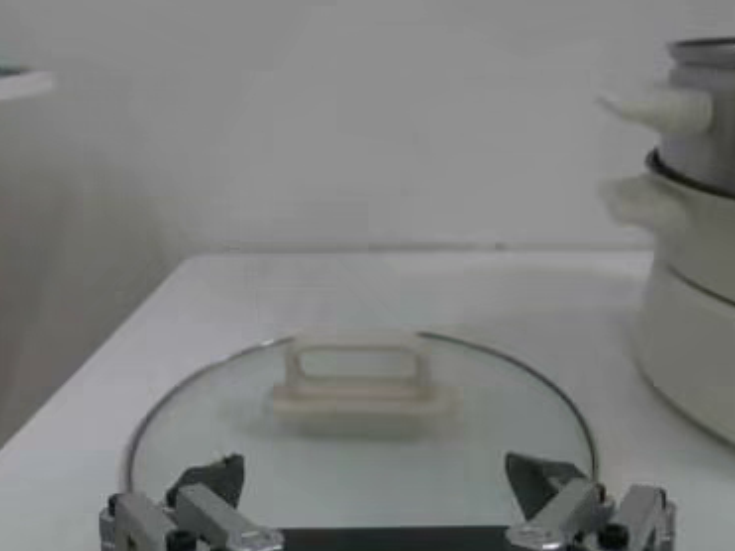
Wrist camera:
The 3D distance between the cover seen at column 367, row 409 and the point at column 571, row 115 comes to 444 mm.
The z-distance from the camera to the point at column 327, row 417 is 424 mm.
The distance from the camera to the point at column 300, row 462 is 381 mm.
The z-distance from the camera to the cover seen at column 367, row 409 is 392 mm.
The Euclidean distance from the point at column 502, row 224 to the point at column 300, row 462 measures 441 mm.
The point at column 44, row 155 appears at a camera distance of 749 mm.
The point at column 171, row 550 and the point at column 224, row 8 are 644 mm apart.
